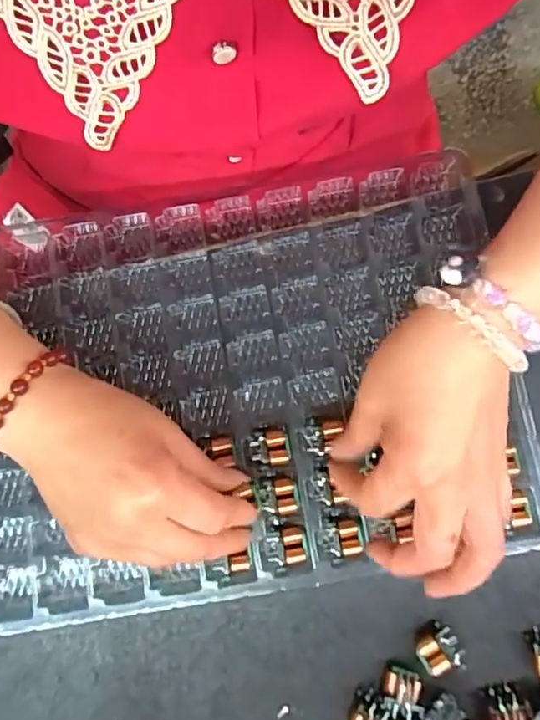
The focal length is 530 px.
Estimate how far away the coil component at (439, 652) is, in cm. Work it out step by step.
Edges: (426, 623), (447, 673)
Real span ≈ 3.0 cm
Span in the image = √((447 − 426)² + (673 − 623)²) = 54 px
Depth = focal length × real span / span in the image = 530 × 3.0 / 54 = 29.4 cm
